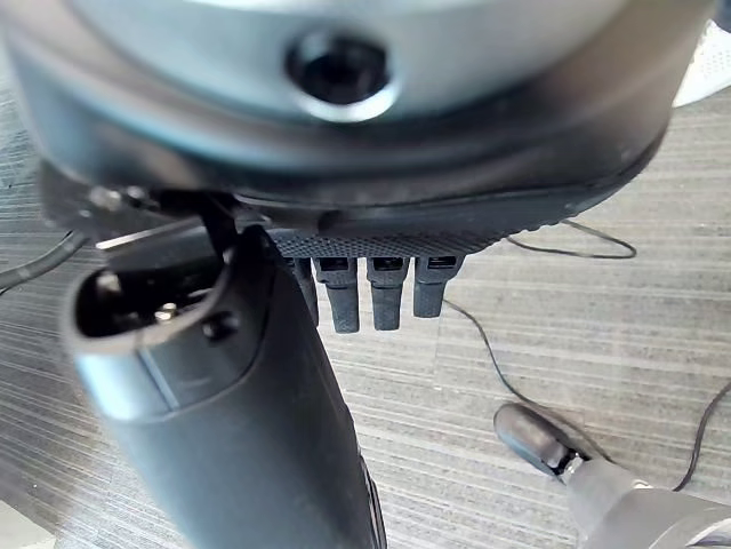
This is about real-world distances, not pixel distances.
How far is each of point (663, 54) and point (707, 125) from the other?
0.864 meters

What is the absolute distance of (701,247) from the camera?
0.584m

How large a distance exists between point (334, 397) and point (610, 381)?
26.54 inches

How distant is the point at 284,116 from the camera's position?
0.047 meters

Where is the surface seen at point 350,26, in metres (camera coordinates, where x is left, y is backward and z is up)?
(0.002, -0.040, 0.030)

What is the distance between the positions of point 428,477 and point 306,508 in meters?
0.682

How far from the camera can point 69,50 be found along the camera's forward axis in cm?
3.8

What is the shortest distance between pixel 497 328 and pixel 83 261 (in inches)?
50.03

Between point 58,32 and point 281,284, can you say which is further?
point 281,284

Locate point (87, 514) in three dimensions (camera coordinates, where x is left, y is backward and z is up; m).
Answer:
(0.785, -0.963, -0.644)

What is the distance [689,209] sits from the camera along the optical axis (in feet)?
1.973

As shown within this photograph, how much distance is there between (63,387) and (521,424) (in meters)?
1.314

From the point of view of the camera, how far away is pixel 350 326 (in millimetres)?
172

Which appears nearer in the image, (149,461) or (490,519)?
(149,461)

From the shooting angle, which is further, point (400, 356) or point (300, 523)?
point (400, 356)

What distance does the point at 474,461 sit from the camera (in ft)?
2.055

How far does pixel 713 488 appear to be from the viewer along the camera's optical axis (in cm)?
49.7

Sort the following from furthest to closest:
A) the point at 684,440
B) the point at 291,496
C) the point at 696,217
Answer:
the point at 696,217 → the point at 684,440 → the point at 291,496

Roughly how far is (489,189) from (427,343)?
649 mm

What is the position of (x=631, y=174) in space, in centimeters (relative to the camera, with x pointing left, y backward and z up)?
(-5.0, -6.4, 2.1)

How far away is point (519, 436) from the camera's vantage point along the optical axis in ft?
1.891

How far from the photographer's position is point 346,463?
0.075 metres

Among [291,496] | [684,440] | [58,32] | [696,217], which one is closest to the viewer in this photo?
[58,32]
